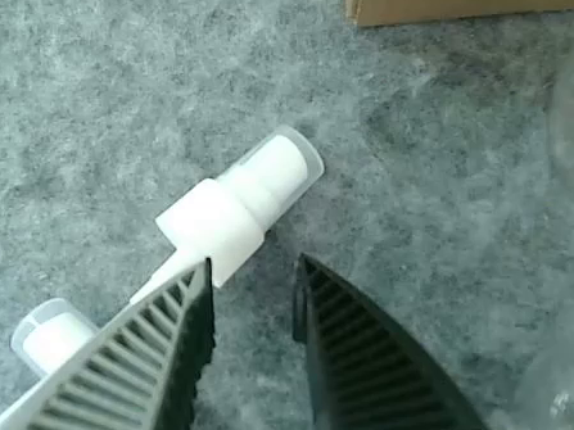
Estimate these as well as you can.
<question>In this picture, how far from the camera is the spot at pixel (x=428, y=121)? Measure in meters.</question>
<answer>0.149 m from the camera.</answer>
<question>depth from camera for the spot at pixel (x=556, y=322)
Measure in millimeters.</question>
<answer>I'd estimate 137 mm.</answer>
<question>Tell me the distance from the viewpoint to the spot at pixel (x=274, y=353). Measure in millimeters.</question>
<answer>Estimated at 141 mm.</answer>
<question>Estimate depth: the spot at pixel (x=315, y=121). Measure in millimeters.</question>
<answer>About 152 mm.</answer>
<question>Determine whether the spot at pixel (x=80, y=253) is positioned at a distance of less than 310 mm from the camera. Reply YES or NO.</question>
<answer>YES.</answer>
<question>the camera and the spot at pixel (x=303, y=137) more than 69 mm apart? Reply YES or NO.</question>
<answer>YES.</answer>
